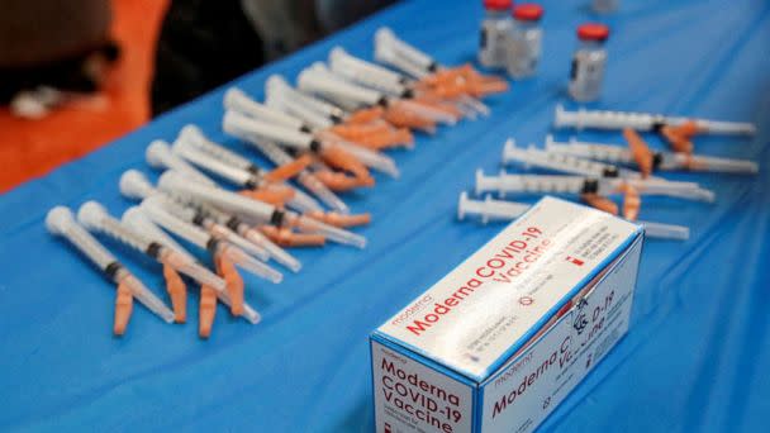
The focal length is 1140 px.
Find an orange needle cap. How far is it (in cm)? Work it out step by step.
Pixel: (231, 282)
Endpoints: (222, 255), (241, 314)
Size in the image = sqrt((241 - 222)^2 + (314 - 255)^2) = 62 px
Real size: about 2.9 cm
Depth = focal length * real size / size in the image = 1140 * 2.9 / 62 = 53.3 cm
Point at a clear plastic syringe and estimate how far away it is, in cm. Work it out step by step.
Pixel: (585, 185)
Endpoints: (476, 182), (712, 193)
Size in the image = sqrt((712 - 476)^2 + (193 - 182)^2) = 236 px
Real size: about 12.3 cm
Depth = focal length * real size / size in the image = 1140 * 12.3 / 236 = 59.4 cm
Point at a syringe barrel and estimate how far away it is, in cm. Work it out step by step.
Pixel: (217, 196)
Endpoints: (161, 179), (272, 213)
Size in the image = sqrt((272 - 161)^2 + (213 - 179)^2) = 116 px
Real size: about 5.9 cm
Depth = focal length * real size / size in the image = 1140 * 5.9 / 116 = 58.0 cm
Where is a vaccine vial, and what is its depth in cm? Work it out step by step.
Pixel: (589, 62)
Endpoints: (581, 101), (595, 24)
Size in the image = sqrt((595 - 581)^2 + (101 - 24)^2) = 78 px
Real size: about 4.6 cm
Depth = focal length * real size / size in the image = 1140 * 4.6 / 78 = 67.2 cm
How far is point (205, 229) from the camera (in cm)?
57.2
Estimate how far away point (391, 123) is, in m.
0.662
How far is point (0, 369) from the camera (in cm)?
50.9
